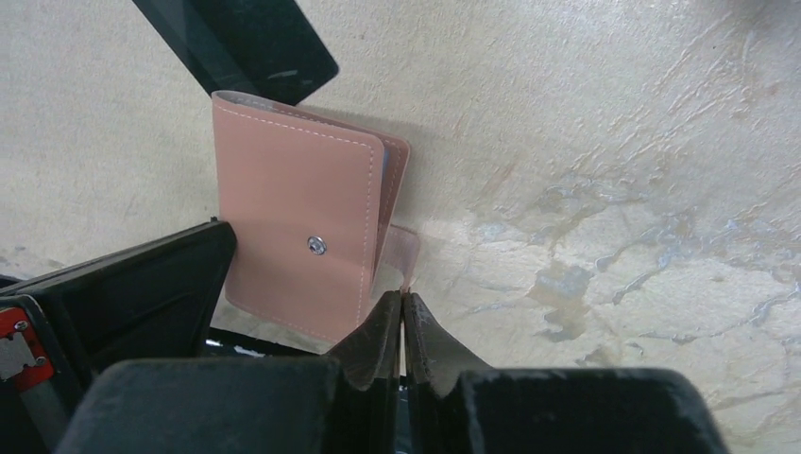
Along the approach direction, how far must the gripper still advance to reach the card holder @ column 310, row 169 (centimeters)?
4 centimeters or so.
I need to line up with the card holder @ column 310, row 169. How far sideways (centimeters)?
4 centimeters to the left, more or less.
